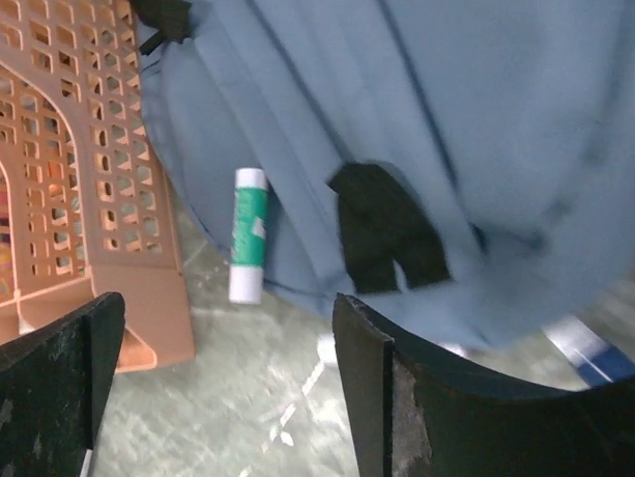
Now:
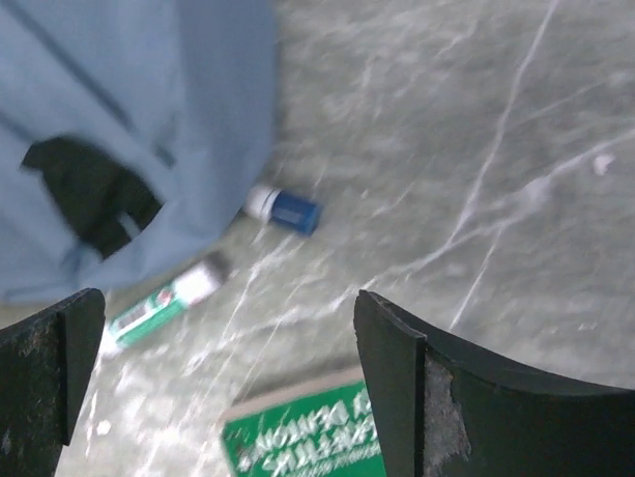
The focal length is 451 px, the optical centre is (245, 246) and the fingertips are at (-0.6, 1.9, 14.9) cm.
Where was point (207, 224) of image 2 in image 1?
[494, 333]
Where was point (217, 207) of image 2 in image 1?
[510, 323]
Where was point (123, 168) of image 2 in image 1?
[430, 227]
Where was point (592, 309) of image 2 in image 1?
out of view
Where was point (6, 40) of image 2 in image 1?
[365, 49]
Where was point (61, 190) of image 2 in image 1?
[352, 218]
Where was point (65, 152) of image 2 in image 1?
[373, 186]
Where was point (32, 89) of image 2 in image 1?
[368, 106]
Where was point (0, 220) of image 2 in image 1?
[281, 214]
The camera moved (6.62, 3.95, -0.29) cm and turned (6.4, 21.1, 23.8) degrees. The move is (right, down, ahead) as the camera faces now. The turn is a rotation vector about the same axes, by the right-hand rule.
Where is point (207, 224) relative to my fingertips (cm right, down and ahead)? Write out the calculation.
In image 1: (494, 333)
Lens distortion: small
With the camera's turn undone = (494, 333) rotated by (-6.4, -21.1, -23.8) degrees = (334, 306)
Shift in x = 334 - 207 = 127 px
Pixels from centre = 334 - 245 = 89 px
Depth = (focal length · move right - pixels from centre · move ahead) / shift = (451 · 6.62 - 89 · (-0.29)) / 127 = (2985.62 - (-25.81)) / 127 = 3011.43 / 127 = 23.7 cm
Right of the camera = (x - centre x) · depth / focal length = (207 - 245) · 23.7 / 451 = -2.0 cm
Down from the camera = (y - centre y) · depth / focal length = (224 - 246) · 23.7 / 451 = -1.2 cm
From the fingertips = (right, down, depth) - fingertips = (-2.0, -1.2, 23.7) - (-0.6, 1.9, 14.9) = (-1.4, -3.1, 8.8) cm
Between the fingers? no
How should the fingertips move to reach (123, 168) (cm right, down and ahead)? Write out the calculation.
In image 1: (430, 227)
Lens distortion: small
With the camera's turn undone = (430, 227) rotated by (-6.4, -21.1, -23.8) degrees = (247, 241)
Shift in x = 247 - 123 = 124 px
Pixels from centre = 247 - 245 = 2 px
Depth = (focal length · move right - pixels from centre · move ahead) / shift = (451 · 6.62 - 2 · (-0.29)) / 124 = (2985.62 - (-0.58)) / 124 = 2986.2 / 124 = 24.1 cm
Right of the camera = (x - centre x) · depth / focal length = (123 - 245) · 24.1 / 451 = -6.5 cm
Down from the camera = (y - centre y) · depth / focal length = (168 - 246) · 24.1 / 451 = -4.2 cm
From the fingertips = (right, down, depth) - fingertips = (-6.5, -4.2, 24.1) - (-0.6, 1.9, 14.9) = (-5.9, -6.1, 9.2) cm
Between the fingers? no
